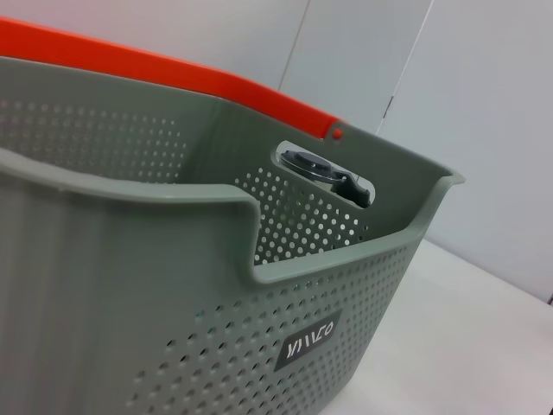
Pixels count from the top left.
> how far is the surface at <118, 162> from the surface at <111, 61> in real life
8.6 cm
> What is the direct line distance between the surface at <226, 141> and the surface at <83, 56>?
16.4 cm
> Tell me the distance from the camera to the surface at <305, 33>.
65.3 cm
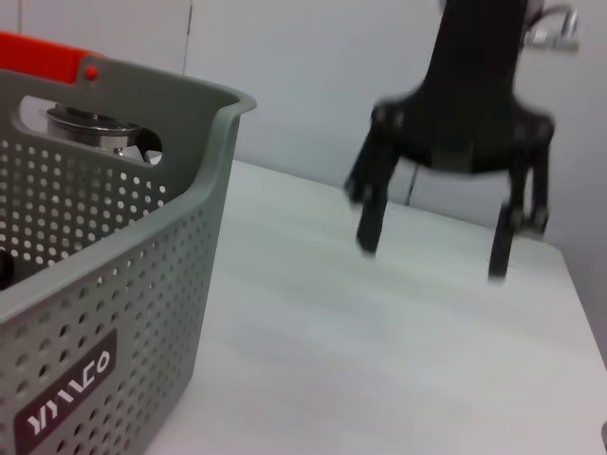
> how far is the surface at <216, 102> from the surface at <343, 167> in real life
53.9 cm
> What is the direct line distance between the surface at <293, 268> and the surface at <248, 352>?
16.0 cm
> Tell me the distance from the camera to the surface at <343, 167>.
87.5 cm
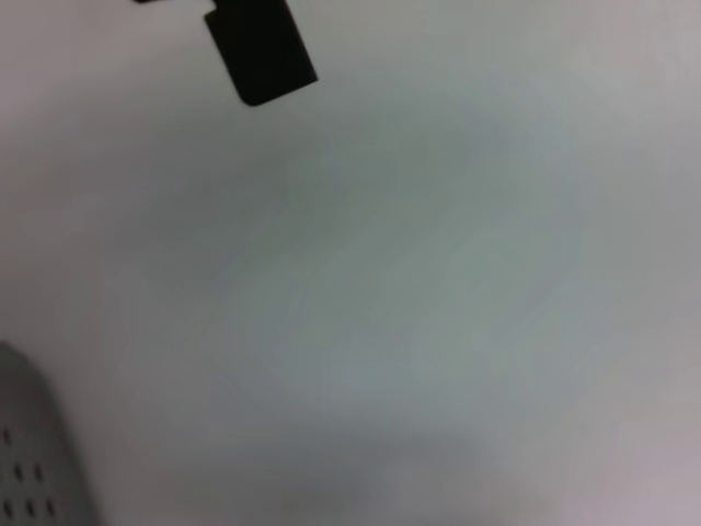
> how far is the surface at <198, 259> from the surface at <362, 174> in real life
6.7 cm
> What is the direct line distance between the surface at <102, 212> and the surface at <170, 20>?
8.7 cm
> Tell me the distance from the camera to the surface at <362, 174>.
24.6 cm
